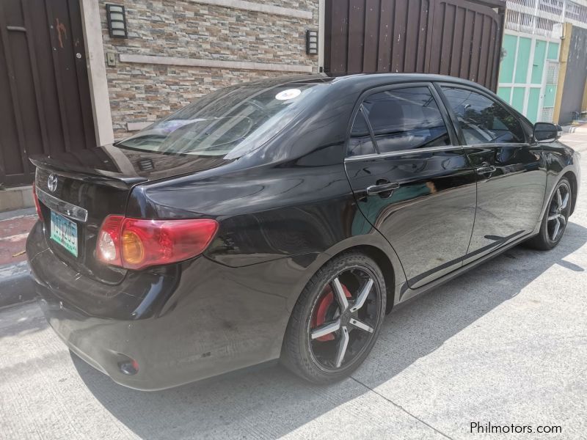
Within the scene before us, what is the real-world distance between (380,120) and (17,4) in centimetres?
500

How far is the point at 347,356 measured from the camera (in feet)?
8.25

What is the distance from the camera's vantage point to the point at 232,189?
6.44 feet

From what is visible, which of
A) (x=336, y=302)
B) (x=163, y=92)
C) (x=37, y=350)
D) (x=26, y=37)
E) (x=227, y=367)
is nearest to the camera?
(x=227, y=367)

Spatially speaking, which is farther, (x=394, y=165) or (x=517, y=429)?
(x=394, y=165)

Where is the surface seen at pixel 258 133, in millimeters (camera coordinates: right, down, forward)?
(-173, -427, 2268)

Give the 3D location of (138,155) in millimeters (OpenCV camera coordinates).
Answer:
(-819, -339, 2416)

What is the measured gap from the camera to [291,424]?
218 cm

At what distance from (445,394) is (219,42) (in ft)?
20.9

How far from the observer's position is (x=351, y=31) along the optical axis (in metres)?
9.05

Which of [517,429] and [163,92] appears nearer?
[517,429]

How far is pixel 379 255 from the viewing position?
8.46 feet

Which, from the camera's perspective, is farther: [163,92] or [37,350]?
[163,92]

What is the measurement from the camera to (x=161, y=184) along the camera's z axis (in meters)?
1.85

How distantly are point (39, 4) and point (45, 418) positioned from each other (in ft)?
17.0

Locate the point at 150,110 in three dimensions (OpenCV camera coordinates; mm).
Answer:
(-2057, -1581, 6602)

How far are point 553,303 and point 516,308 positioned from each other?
1.06ft

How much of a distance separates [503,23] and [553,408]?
13.9m

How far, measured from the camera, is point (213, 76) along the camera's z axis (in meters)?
7.24

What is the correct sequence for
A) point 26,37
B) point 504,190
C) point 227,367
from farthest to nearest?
point 26,37
point 504,190
point 227,367

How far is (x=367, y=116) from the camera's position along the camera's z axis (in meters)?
2.60

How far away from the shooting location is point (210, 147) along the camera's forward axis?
233 centimetres

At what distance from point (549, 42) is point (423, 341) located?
17.4m
